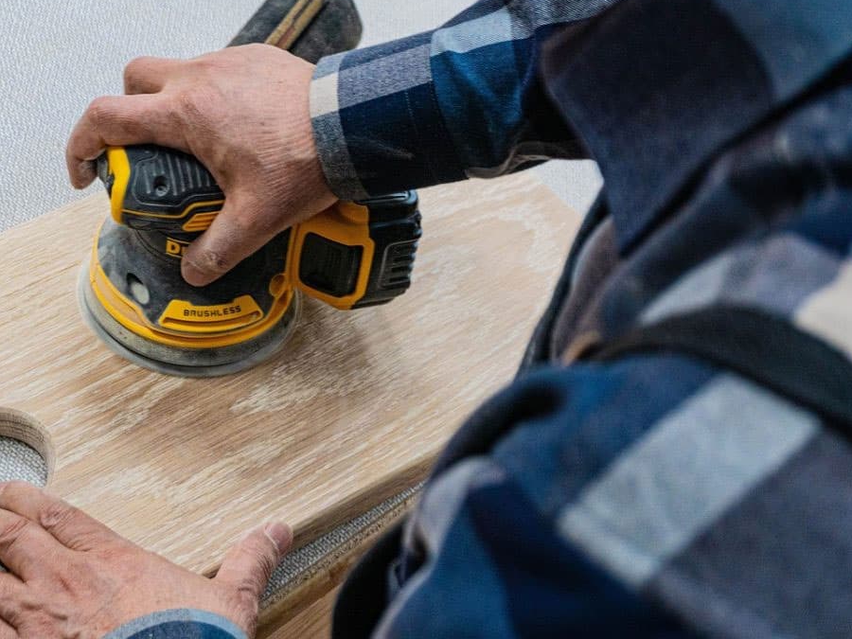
**Question:** How far away from the viewer does the yellow and black power tool at [263, 279] sit? Round it. Reply in plain English.
**Answer:** The camera is 96 cm from the yellow and black power tool at [263, 279].

**Question:** Point [347, 102] and point [753, 371]: which is further from the camera? Reply in plain English.
**Answer:** Point [347, 102] is more distant.

**Question:** Tell me the distance from the viewpoint to the wooden board at [245, 420]. Round it. Reply in plain English.
**Answer:** It's 96 cm away.

**Question:** More than 51 cm between the camera and point [285, 175]? Yes or no?
**Answer:** Yes

**Question:** If I'm looking through this camera, how far away is the gray cuff at [331, 132]? Round it. Reply in plain English.
**Answer:** It's about 88 cm away.

